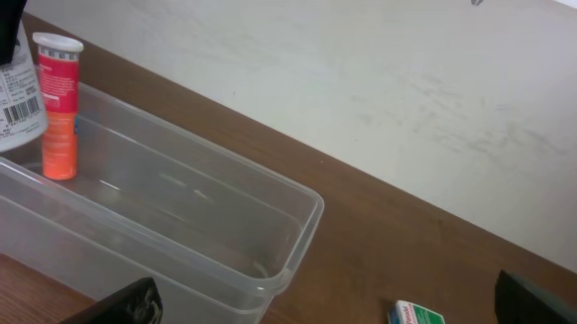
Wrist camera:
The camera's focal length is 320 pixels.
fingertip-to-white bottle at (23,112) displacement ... left by 8.7 inches; up by 0.6 inches; forward by 6.5 inches
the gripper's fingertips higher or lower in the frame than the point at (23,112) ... lower
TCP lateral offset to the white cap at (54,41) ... left by 8.7 inches
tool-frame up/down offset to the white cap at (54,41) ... up by 2.5 inches
